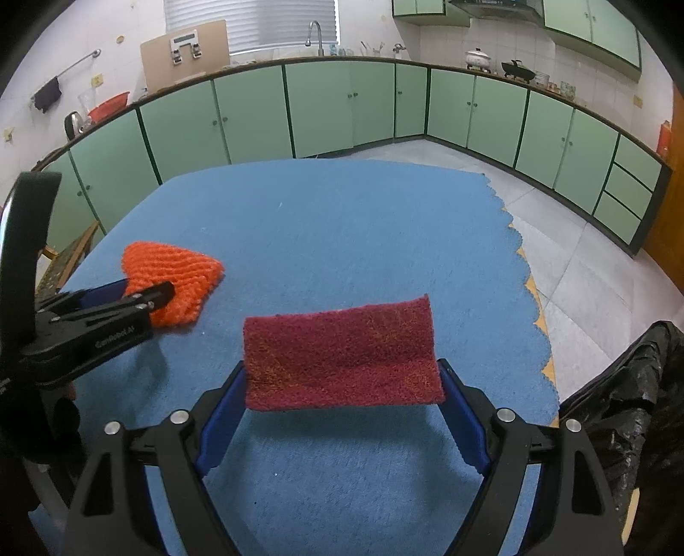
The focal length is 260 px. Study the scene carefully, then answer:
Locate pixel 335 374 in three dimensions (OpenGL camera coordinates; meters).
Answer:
(-0.003, -0.034, -0.104)

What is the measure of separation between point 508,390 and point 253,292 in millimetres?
178

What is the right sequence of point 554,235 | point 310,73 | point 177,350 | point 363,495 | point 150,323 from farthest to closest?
point 310,73 > point 554,235 > point 177,350 > point 150,323 > point 363,495

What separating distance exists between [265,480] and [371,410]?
65mm

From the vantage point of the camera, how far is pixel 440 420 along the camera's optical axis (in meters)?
0.11

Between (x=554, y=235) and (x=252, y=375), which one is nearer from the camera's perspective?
(x=252, y=375)

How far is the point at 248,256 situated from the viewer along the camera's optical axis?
20.9 cm

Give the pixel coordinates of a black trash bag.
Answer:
(624, 419)

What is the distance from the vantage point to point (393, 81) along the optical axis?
60.63 inches

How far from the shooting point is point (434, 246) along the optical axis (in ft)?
0.67

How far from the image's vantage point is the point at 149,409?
11.8cm

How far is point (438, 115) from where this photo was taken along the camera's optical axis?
186.0 cm

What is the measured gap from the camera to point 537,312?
15.1cm

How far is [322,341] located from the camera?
0.11m

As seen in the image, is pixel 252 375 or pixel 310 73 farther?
pixel 310 73

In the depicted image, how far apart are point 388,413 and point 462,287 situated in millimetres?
103

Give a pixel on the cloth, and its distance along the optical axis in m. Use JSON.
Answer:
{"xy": [342, 223], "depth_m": 0.233}

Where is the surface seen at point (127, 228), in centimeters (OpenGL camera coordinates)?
(-31.9, 9.3, -28.2)

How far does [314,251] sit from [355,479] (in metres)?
0.16

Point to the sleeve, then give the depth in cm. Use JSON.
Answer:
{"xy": [171, 274], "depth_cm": 17.7}
